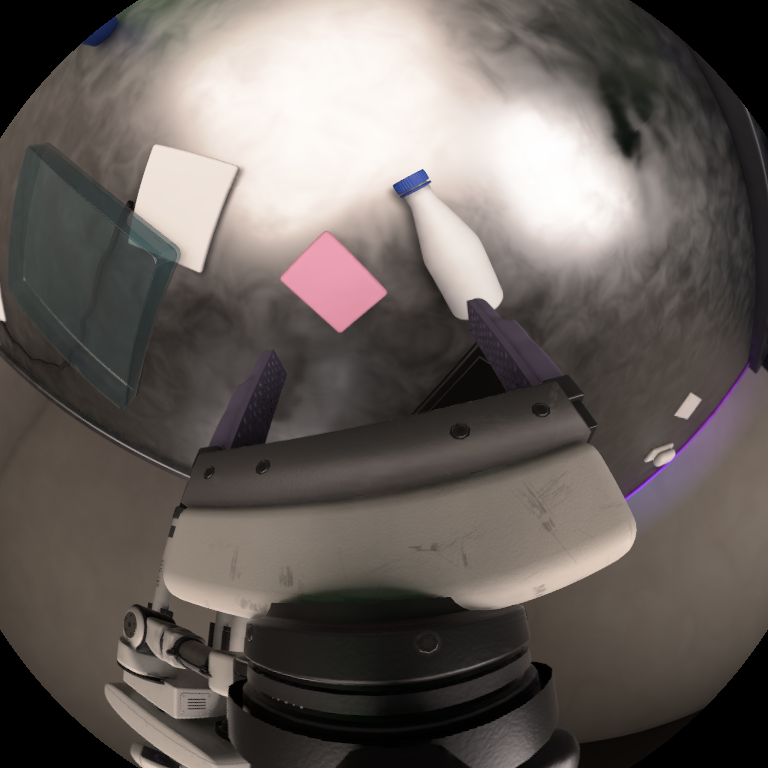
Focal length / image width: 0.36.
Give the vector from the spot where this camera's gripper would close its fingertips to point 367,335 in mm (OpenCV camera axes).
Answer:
(-11, -29, 153)

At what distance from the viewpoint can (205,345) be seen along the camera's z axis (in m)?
0.293

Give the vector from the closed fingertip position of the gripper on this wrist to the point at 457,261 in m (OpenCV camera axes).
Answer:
(0.067, -0.074, 0.052)

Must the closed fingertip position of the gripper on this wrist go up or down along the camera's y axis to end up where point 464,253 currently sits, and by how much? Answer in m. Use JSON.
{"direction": "up", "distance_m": 0.080}

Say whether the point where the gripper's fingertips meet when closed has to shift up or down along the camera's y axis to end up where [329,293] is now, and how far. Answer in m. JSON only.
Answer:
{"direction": "up", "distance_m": 0.065}

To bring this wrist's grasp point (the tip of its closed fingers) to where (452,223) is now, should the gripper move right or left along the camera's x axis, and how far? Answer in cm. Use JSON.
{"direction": "right", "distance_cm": 6.3}

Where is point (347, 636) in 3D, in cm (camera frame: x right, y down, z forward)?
(-0.5, 3.4, 2.6)

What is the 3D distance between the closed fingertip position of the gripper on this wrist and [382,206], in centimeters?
15.4

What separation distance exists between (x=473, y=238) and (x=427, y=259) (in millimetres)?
44

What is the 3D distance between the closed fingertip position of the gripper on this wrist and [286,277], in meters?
0.153

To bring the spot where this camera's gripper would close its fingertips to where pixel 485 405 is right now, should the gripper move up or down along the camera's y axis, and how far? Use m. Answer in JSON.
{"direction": "down", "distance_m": 0.031}

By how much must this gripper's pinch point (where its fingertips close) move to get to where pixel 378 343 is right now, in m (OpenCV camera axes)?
(0.001, -0.021, 0.161)

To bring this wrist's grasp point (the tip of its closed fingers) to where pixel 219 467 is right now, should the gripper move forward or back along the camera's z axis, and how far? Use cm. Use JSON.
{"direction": "back", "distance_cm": 8.2}

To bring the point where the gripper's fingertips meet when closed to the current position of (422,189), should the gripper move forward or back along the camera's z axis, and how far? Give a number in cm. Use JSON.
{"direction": "forward", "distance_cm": 2.8}

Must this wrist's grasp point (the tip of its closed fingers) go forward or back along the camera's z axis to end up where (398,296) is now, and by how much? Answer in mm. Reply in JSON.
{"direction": "forward", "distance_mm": 127}

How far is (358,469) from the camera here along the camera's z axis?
5.9 centimetres

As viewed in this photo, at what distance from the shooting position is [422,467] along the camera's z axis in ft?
0.181

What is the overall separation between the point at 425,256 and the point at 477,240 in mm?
48

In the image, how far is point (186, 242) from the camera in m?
0.206

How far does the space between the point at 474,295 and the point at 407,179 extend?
0.371 ft
